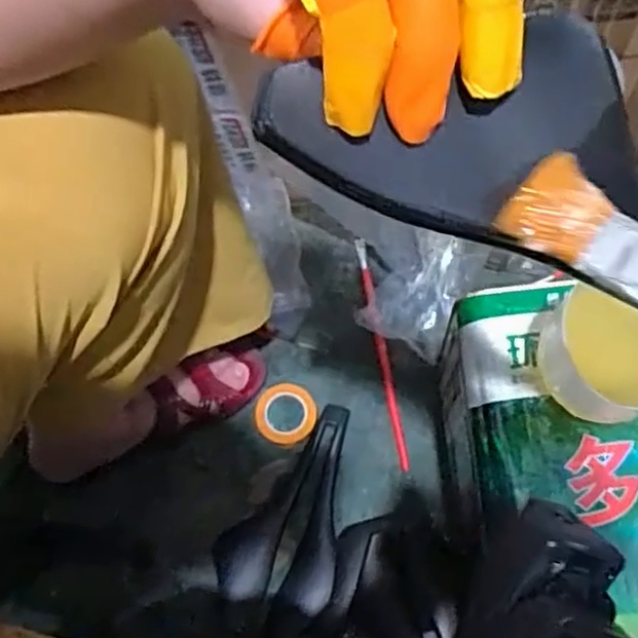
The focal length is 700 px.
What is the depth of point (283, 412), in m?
0.71
